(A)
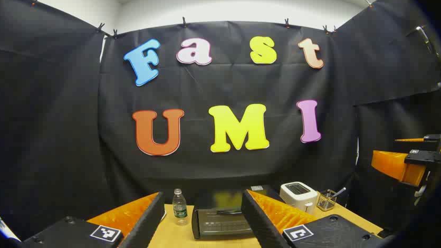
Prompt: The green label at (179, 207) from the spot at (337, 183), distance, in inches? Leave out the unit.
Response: 41.0

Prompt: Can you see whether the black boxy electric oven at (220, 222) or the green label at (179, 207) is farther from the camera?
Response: green label

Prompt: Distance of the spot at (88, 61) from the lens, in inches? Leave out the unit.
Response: 27.6

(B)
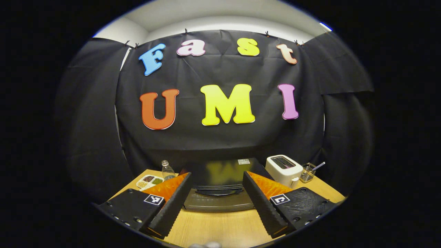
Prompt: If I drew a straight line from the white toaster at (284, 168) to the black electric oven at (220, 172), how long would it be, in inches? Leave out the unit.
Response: 10.6

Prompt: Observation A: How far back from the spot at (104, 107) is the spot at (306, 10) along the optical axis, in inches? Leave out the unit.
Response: 10.1

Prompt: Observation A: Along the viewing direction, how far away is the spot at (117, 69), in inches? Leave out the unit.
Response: 33.5

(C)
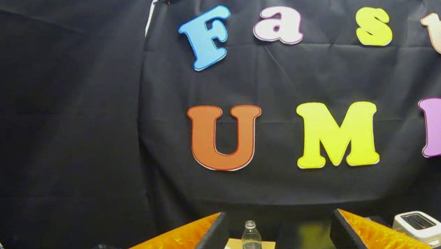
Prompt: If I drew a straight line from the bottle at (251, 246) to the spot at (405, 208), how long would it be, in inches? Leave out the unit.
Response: 26.5

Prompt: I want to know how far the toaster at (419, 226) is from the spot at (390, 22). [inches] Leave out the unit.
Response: 38.8

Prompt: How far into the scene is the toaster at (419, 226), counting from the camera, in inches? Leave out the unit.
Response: 15.1

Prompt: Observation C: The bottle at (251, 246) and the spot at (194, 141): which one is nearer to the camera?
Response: bottle at (251, 246)

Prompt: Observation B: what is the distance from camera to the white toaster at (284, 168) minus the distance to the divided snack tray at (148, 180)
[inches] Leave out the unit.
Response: -3.7

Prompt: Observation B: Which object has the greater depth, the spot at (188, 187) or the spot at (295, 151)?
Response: spot at (295, 151)

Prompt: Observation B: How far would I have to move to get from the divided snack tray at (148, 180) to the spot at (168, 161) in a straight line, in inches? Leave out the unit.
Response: 8.2

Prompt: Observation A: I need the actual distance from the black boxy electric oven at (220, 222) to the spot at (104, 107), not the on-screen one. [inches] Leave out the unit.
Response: 35.8

